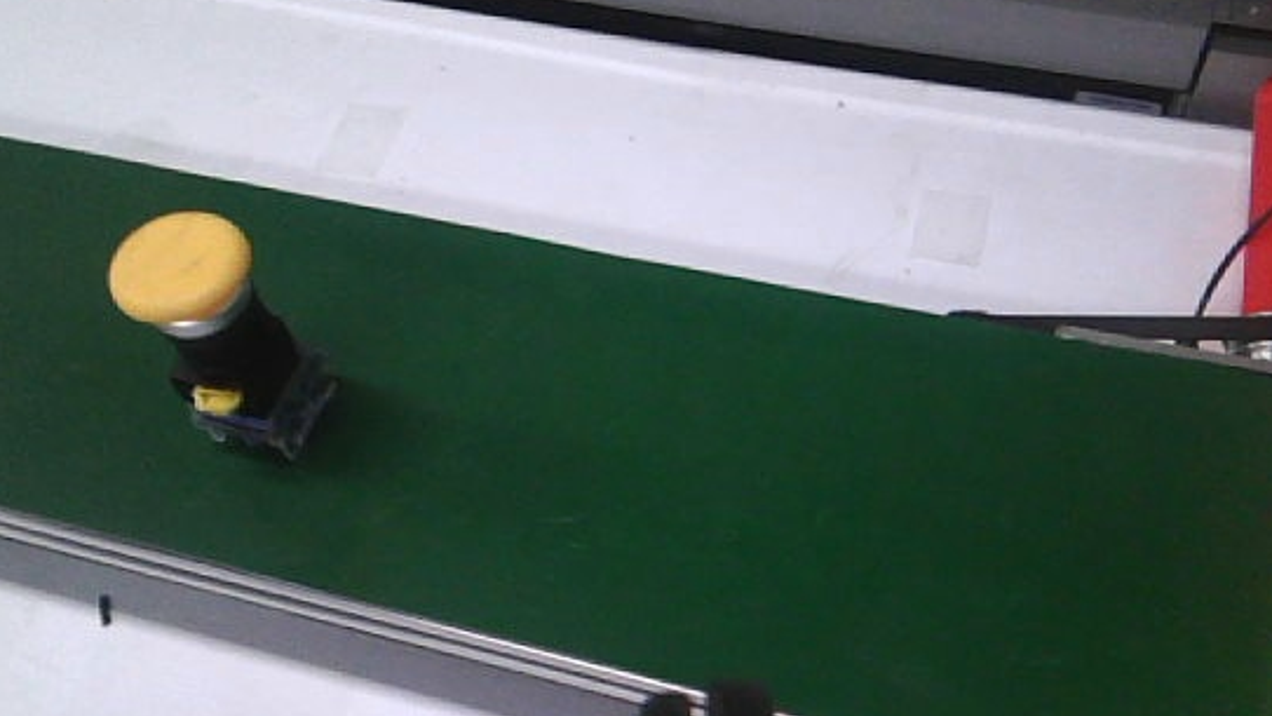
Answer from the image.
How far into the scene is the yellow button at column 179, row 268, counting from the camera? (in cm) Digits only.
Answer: 31.8
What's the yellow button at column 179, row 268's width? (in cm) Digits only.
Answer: 3.7
